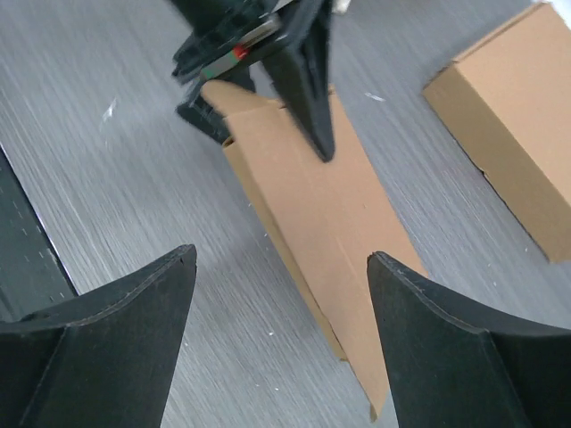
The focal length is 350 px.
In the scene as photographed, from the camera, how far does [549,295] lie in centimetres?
40.1

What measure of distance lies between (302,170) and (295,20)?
8.1 centimetres

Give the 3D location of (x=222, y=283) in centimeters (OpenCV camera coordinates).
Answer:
(-6.1, 6.6, 33.2)

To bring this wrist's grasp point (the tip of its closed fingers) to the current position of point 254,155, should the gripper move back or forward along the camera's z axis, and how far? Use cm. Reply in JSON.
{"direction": "forward", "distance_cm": 3.3}

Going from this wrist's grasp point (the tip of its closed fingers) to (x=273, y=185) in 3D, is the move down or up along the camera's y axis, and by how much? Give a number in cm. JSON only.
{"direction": "up", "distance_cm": 3.3}

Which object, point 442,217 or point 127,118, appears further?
point 442,217

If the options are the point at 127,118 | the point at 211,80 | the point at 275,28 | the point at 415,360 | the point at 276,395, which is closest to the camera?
the point at 415,360

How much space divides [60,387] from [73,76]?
375 millimetres

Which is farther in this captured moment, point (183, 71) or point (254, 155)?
point (183, 71)

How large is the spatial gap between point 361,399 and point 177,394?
0.562ft

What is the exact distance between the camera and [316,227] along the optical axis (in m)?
0.20

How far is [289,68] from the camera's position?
0.19 m

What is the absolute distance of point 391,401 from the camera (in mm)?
340

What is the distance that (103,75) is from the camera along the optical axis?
35.5 cm

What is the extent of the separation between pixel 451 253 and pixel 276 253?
0.20 meters

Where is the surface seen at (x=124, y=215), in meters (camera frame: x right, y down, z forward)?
(-0.153, 0.002, 0.328)

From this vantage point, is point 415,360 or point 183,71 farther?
point 183,71

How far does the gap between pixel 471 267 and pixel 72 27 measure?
1.641 ft

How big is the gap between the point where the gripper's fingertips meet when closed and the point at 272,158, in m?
0.07

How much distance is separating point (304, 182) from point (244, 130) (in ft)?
0.16

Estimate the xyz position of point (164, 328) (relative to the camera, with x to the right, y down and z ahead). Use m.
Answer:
(-0.040, 0.038, 0.113)

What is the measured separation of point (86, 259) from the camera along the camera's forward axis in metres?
0.31

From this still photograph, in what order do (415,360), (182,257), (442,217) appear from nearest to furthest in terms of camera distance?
(415,360)
(182,257)
(442,217)

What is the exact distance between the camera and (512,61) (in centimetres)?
38.9

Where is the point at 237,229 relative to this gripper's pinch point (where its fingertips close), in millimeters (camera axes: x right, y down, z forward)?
(-46, -2, 197)

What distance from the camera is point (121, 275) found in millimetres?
315

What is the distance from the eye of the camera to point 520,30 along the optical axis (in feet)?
1.32
